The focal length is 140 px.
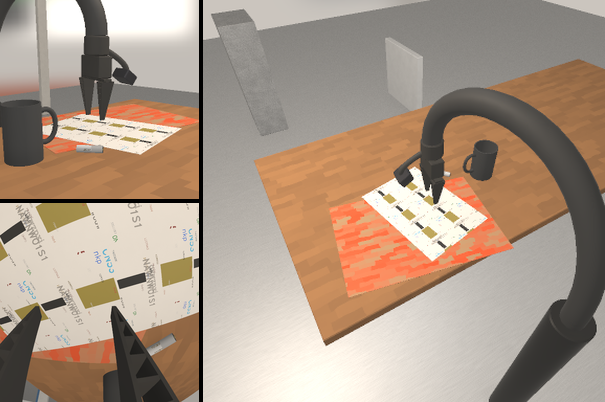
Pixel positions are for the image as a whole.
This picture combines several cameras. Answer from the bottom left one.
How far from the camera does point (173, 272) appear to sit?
121 millimetres

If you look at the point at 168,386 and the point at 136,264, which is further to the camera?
the point at 136,264

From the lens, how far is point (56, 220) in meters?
0.091

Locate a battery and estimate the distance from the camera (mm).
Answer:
[161, 344], 174 mm

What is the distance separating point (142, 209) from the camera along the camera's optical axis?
8.7 centimetres

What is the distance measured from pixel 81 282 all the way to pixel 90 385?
0.874 ft

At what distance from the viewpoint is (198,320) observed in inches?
6.50

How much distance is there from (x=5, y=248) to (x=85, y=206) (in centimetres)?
8.1

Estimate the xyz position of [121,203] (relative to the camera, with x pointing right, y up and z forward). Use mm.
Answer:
(18, 75, 85)

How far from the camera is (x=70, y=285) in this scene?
0.126 meters

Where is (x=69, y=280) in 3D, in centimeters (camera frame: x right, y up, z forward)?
(-2.7, 2.0, 12.3)

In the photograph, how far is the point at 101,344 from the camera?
7.17 inches

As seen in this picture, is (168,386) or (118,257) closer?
(168,386)

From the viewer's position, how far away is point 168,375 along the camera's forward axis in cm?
28.0

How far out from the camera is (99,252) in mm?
109

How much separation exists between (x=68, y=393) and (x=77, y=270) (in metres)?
0.378

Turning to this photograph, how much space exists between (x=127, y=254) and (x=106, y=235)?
0.080 feet
